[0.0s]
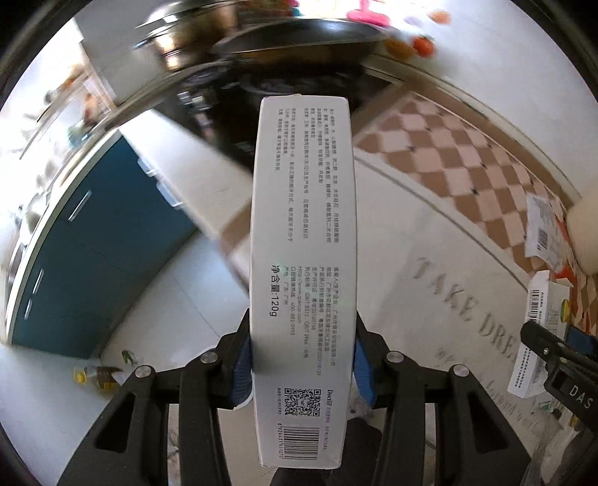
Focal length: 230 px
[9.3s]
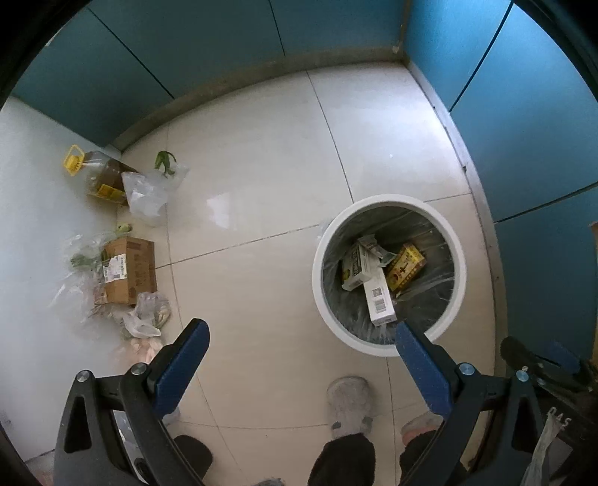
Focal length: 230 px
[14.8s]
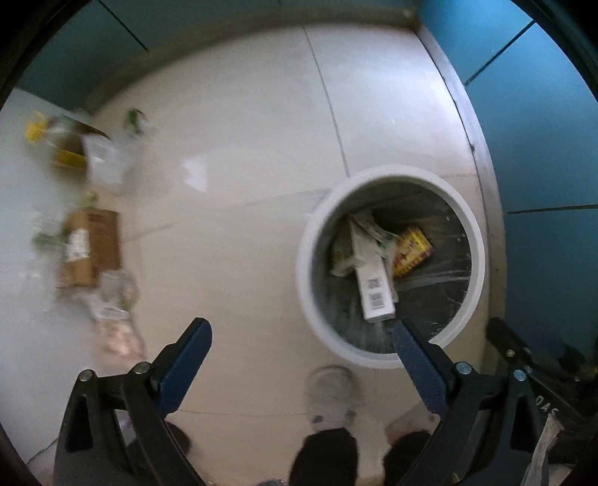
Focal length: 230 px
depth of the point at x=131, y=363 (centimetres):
50.7
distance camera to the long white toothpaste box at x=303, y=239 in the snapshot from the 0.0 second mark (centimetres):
9.7
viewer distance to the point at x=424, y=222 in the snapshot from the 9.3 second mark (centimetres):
34.0
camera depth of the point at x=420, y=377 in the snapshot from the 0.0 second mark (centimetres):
6.1
